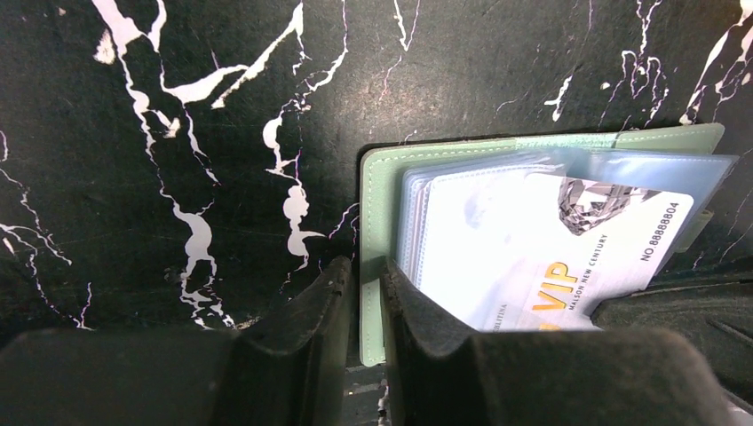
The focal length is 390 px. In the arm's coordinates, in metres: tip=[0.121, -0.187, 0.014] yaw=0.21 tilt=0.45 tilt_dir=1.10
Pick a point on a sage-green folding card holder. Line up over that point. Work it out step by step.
Sage-green folding card holder: pixel (385, 163)
Where the gripper would land: (363, 262)
Error right in the picture ≈ 0.008 m
Error up in the picture ≈ 0.041 m
Picture right, in the arm's axes = (cos(yaw), sin(yaw)) = (cos(0.21), sin(0.21)) = (0.978, 0.208)
Picture up, in the arm's axes = (-sin(yaw), cos(yaw)) = (-0.208, 0.978)
Move = error right × picture right + error up × picture up = 0.008 × (0.978, 0.208) + 0.041 × (-0.208, 0.978) = (-0.001, 0.042) m
Goal = tip + move = (0.121, -0.187) + (-0.001, 0.042) = (0.120, -0.145) m
Distance to move = √((-0.001)² + 0.042²) = 0.042 m
Already lined up (within 0.02 m)? 0.042 ≥ 0.02, so no
